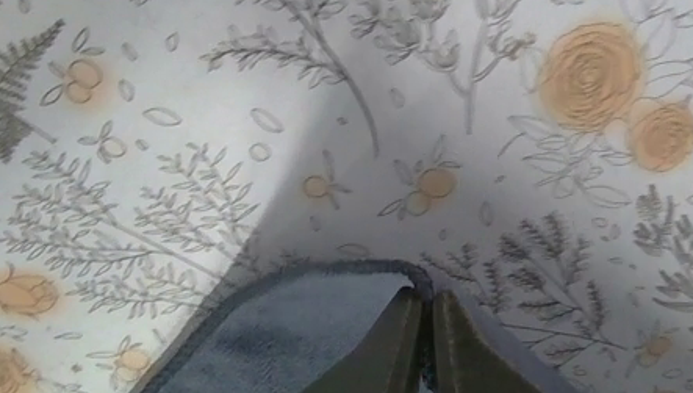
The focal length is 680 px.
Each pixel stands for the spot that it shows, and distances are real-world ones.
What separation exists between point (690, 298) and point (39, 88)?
26.0 cm

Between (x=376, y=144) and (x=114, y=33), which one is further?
(x=376, y=144)

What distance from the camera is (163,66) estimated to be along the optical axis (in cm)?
21.3

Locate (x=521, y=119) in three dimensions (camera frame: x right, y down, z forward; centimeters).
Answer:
(6.2, -2.7, 23.1)

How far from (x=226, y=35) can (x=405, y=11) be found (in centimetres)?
5.5

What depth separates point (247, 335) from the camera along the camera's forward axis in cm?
24.6

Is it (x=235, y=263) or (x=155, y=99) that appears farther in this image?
(x=235, y=263)

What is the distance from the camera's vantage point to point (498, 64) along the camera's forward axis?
0.221 m

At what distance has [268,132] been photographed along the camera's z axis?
226mm

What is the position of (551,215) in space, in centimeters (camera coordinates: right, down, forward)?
(7.9, 0.7, 25.0)

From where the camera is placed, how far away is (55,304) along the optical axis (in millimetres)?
248

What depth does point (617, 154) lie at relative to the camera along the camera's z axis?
0.240 meters

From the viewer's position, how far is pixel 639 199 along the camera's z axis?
0.250m

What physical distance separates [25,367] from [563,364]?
213 mm

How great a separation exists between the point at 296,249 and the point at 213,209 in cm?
3.2

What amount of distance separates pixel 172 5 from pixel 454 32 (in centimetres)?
8.5

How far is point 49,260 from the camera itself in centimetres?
24.0

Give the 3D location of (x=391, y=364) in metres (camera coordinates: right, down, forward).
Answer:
(0.007, 0.024, 0.097)

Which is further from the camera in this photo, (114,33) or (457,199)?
(457,199)

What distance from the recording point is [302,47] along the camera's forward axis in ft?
0.701

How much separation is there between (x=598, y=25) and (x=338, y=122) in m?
0.093
